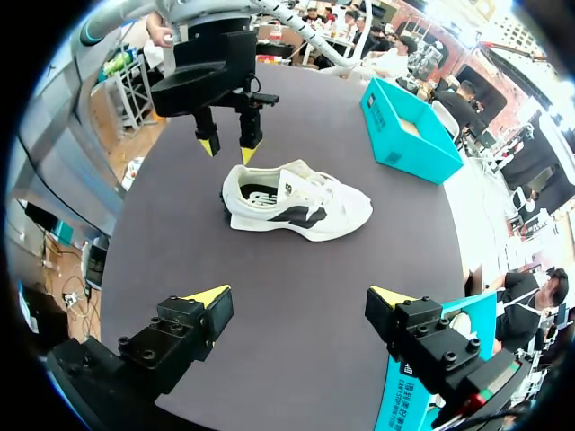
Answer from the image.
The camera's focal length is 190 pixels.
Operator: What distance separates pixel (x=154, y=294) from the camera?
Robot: 257 mm.
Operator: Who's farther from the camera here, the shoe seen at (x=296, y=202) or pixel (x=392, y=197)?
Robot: Pixel (x=392, y=197).
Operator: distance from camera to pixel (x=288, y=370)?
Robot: 260 mm.
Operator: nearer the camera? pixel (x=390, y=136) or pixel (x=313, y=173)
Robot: Pixel (x=313, y=173).
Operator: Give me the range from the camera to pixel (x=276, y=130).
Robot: 473 mm.
